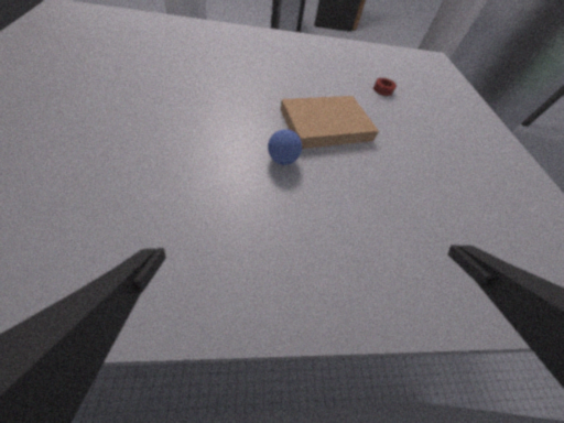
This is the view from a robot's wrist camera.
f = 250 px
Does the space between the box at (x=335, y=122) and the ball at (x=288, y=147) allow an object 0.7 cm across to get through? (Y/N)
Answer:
Y
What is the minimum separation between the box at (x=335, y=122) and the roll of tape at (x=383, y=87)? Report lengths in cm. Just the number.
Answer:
10.8
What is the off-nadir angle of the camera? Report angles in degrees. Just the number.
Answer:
35
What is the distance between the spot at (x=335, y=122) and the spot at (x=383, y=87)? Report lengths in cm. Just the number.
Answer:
22.0
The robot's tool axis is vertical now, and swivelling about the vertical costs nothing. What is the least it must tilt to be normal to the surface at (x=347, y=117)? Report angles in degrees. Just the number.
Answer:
0
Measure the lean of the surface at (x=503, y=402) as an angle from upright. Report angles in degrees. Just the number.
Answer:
90
